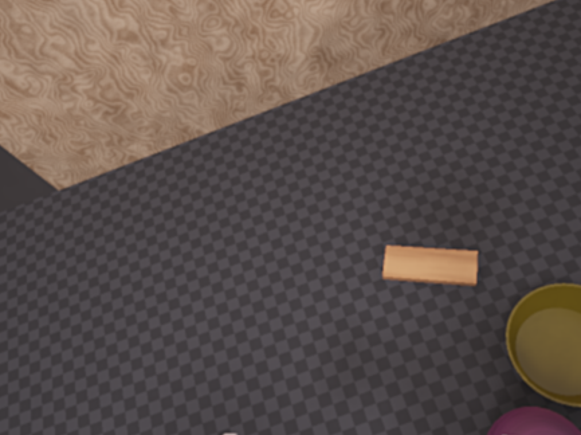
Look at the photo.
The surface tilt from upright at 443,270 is 90 deg.
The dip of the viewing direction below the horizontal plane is 57 deg.
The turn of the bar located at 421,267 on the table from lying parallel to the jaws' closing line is 8 deg.
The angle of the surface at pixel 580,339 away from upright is 90 deg.
